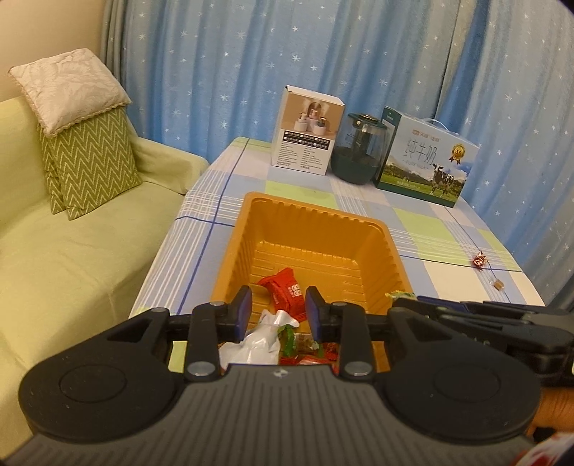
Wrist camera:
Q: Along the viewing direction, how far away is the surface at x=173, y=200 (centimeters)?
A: 100.5 centimeters.
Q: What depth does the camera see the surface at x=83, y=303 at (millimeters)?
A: 563 millimeters.
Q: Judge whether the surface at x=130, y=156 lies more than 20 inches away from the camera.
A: Yes.
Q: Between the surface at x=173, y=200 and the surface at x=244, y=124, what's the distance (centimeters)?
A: 41.5 centimeters.
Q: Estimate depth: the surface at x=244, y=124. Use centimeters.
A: 99.6 centimeters.
